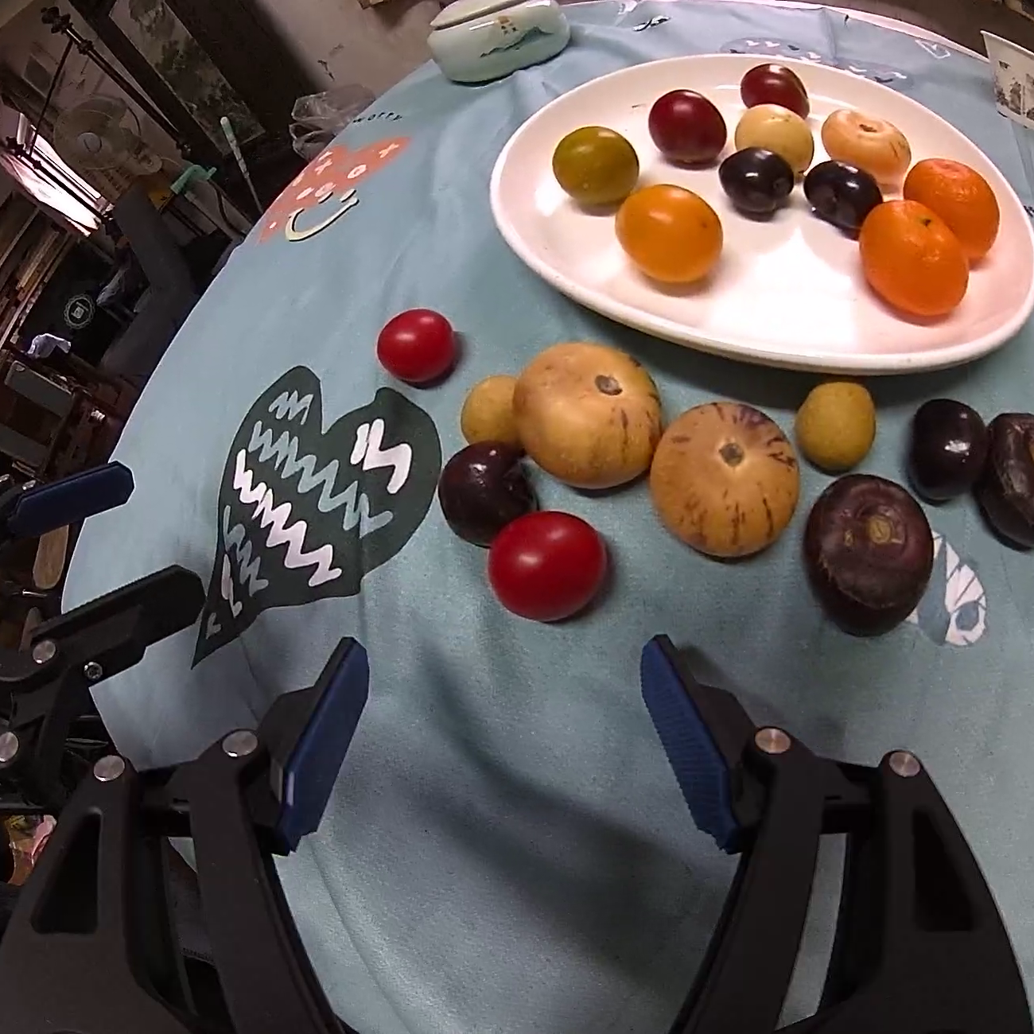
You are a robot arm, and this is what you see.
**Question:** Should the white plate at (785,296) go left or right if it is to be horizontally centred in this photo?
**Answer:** left

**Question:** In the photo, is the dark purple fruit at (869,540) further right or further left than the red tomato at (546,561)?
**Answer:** right

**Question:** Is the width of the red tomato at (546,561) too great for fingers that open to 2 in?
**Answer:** no

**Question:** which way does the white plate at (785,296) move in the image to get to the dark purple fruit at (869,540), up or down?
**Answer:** down

